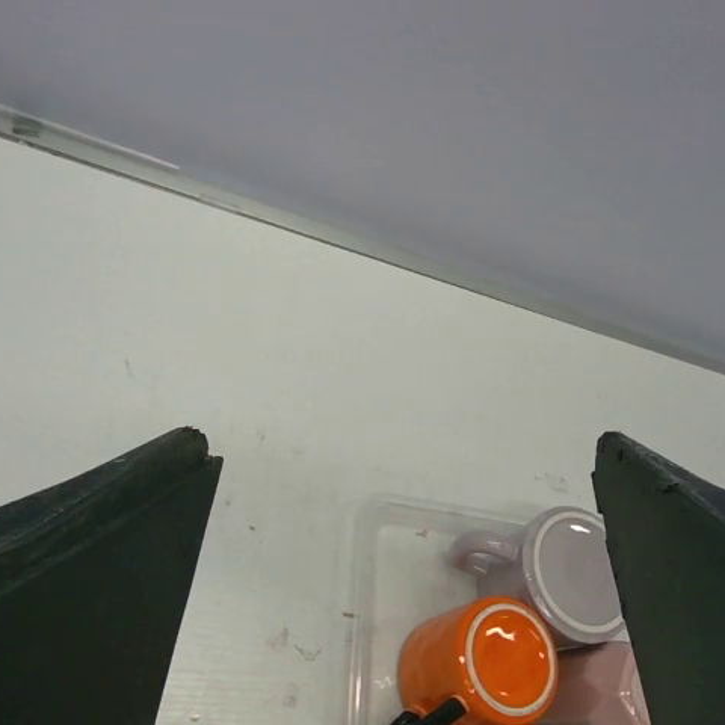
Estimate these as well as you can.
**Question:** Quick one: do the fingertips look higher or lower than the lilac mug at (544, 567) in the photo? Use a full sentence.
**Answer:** In the photo, the fingertips appear higher than the lilac mug at (544, 567).

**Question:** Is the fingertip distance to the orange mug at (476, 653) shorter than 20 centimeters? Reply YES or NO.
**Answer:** NO

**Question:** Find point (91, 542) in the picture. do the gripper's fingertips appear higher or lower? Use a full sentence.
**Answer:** In the picture, the gripper's fingertips appear higher than point (91, 542).

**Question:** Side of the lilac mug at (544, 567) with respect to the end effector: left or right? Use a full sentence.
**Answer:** In the photo, the lilac mug at (544, 567) is found to the right of the gripper.

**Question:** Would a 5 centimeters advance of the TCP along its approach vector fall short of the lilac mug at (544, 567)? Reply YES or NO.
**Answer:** YES

